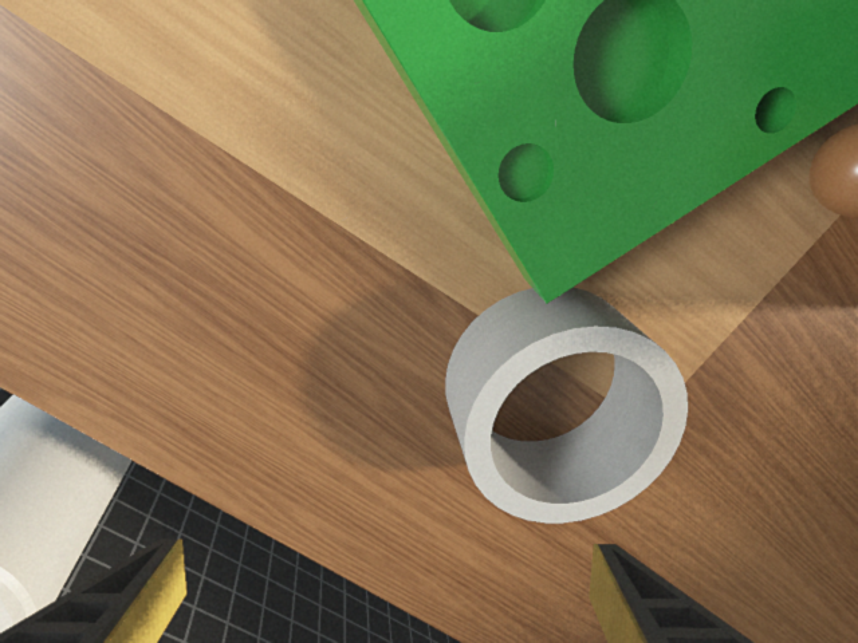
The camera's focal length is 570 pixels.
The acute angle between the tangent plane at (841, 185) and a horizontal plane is 65°.
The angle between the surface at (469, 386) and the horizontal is 90°.
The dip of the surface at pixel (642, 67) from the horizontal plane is 0°.
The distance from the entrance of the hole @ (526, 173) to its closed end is 6 millimetres.
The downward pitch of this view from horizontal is 66°.
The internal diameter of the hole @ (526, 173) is 21 millimetres.
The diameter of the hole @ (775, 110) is 17 millimetres.
